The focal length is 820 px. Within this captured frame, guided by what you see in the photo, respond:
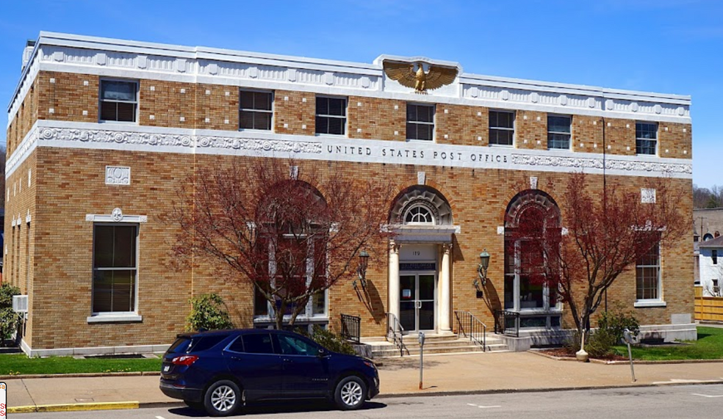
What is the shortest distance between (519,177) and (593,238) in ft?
13.2

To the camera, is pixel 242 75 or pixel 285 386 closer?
pixel 285 386

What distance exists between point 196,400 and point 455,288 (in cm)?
1388

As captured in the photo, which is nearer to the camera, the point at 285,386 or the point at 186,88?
the point at 285,386

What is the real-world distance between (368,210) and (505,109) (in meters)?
9.00

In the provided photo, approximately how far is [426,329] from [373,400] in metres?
9.72

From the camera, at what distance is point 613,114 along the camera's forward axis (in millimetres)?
30547

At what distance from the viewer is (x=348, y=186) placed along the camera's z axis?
75.2ft

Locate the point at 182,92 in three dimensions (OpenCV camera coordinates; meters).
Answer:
(-5.30, -3.46, 24.34)

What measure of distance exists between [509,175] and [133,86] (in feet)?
42.4

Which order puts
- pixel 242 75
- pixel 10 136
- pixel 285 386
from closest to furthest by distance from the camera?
pixel 285 386 < pixel 242 75 < pixel 10 136

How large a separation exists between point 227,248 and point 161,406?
8.53 metres

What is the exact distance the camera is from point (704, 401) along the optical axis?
18.2 m

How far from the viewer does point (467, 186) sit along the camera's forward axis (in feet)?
91.5

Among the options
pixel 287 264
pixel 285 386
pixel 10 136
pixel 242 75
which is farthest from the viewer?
pixel 10 136

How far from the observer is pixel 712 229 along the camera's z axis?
257ft

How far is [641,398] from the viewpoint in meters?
18.9

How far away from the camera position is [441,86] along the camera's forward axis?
91.5 ft

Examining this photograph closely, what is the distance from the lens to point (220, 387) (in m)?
15.2

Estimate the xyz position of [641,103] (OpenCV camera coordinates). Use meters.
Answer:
(10.62, -4.01, 31.16)

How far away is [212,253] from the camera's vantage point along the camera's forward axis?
21438 millimetres

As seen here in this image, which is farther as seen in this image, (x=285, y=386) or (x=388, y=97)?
(x=388, y=97)

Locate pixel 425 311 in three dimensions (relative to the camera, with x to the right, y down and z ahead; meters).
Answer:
(2.14, 3.43, 27.62)
